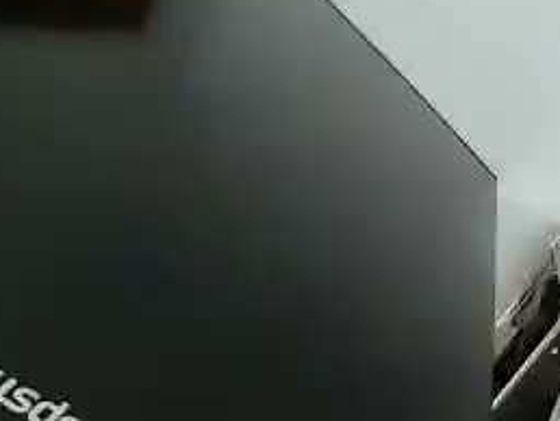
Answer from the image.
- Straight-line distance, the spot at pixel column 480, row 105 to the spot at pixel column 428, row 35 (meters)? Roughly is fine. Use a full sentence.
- The estimated distance from the spot at pixel column 428, row 35 to the spot at pixel column 480, row 105 is 0.12 m.
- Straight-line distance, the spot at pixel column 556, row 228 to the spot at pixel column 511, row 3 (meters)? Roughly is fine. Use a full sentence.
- The estimated distance from the spot at pixel column 511, row 3 to the spot at pixel column 556, row 228 is 0.34 m.
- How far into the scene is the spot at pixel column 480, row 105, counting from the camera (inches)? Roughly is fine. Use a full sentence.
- The camera sees the spot at pixel column 480, row 105 at a depth of 31 in.
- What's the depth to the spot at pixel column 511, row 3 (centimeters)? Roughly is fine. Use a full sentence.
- The distance between the lens and the spot at pixel column 511, row 3 is 75 cm.
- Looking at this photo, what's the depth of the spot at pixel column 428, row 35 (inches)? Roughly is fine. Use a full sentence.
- The distance from the camera to the spot at pixel column 428, row 35 is 31 in.
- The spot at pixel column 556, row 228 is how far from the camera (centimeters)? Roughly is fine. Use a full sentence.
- Relative to the camera, the spot at pixel column 556, row 228 sits at a depth of 80 cm.
